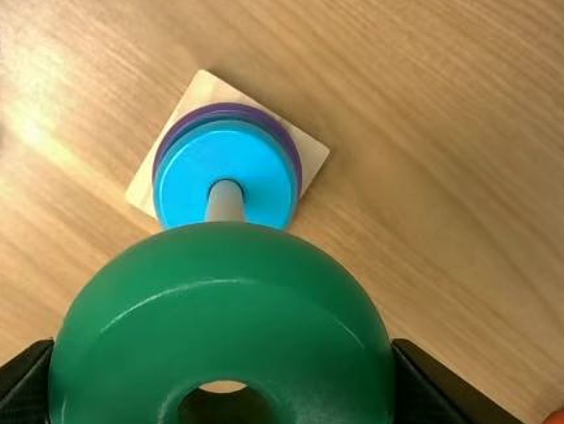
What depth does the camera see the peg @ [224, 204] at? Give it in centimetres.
18.6 centimetres
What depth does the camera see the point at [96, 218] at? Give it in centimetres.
29.0 centimetres
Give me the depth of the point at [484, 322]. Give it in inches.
13.2 inches
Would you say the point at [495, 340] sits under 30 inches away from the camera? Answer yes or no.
yes
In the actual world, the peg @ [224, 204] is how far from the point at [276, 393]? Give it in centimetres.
10.9 centimetres
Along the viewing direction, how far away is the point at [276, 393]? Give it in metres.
0.084 metres
